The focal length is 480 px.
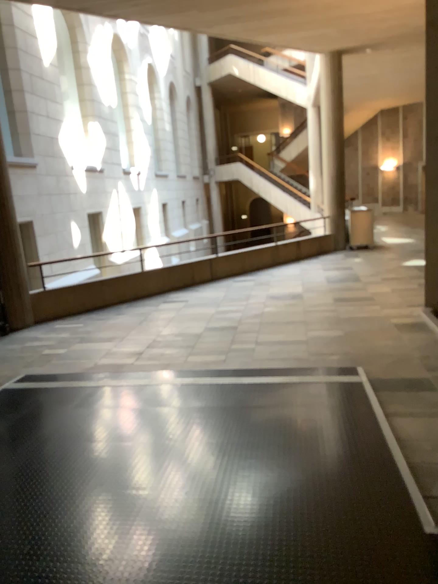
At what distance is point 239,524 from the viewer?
239 centimetres

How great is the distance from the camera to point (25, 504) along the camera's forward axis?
8.86 feet

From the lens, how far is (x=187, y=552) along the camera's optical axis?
2221 millimetres

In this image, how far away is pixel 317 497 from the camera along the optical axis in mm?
2568

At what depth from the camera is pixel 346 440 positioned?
3.20m

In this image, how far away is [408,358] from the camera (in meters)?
4.83

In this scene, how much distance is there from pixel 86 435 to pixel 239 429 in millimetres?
1126

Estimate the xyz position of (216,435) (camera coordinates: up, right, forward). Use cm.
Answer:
(-106, -1, 335)

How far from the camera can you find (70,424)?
369 cm

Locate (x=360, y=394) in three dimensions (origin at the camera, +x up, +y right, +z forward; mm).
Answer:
(-920, 1201, 4016)

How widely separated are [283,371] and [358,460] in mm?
1712

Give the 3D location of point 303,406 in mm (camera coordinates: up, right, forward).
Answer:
(-964, 684, 3812)

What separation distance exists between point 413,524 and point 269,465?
88cm

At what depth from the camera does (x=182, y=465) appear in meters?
2.98

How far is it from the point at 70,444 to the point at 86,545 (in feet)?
3.86

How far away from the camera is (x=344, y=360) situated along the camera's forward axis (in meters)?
4.84
